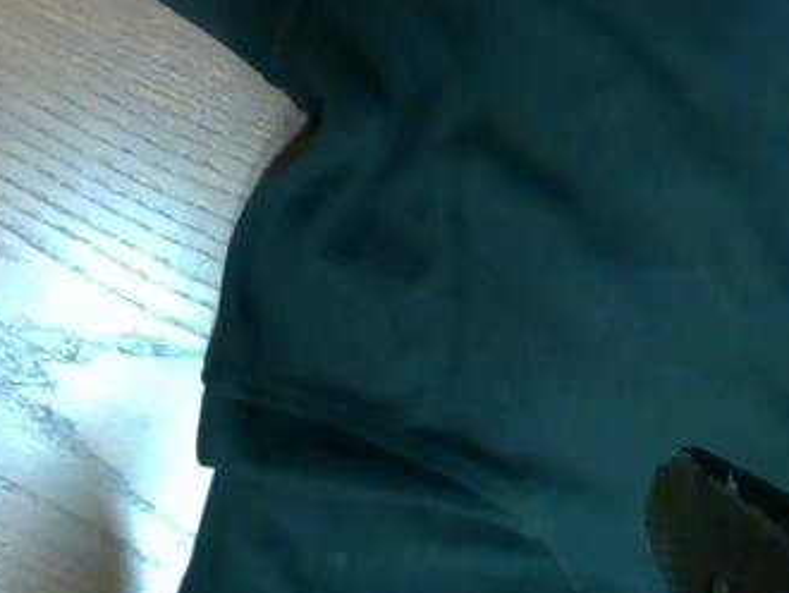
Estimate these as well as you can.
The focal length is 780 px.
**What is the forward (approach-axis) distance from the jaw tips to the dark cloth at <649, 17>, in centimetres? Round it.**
17

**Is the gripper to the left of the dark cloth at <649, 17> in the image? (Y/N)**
Y.

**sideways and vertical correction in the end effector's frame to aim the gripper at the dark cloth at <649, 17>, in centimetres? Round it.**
11 to the right / 2 up

